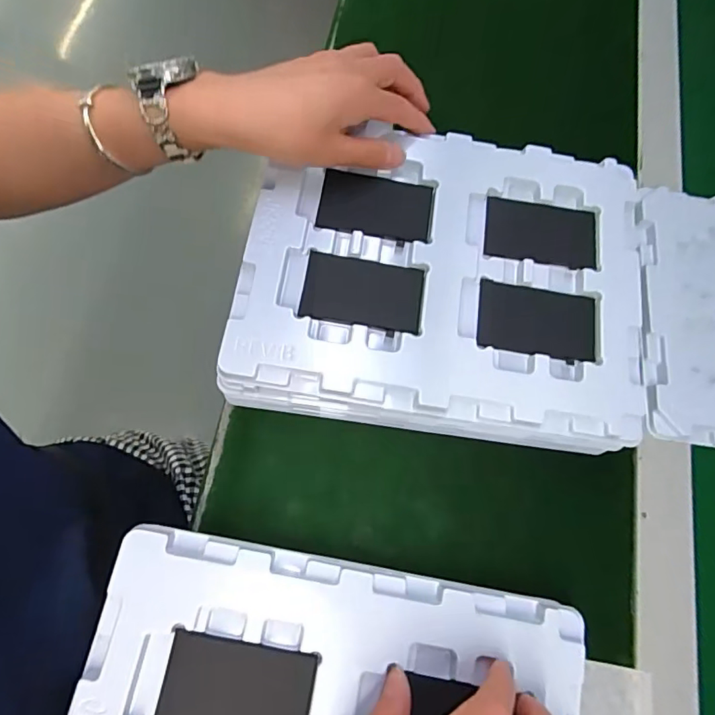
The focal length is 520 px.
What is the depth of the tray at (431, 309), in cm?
37.4
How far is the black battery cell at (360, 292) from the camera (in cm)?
35.3
